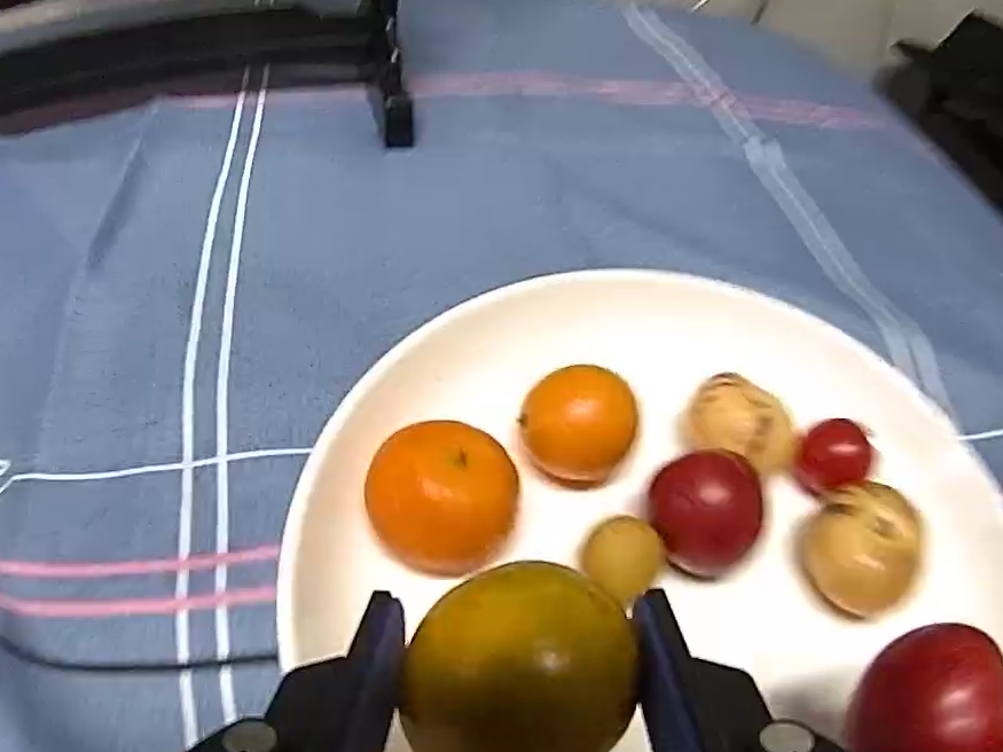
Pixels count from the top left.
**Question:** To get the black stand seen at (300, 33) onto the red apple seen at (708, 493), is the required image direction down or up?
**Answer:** down

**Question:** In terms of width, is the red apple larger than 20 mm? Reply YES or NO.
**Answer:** YES

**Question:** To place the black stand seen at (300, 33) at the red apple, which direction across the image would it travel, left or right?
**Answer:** right

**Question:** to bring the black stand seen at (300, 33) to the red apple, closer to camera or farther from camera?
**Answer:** closer

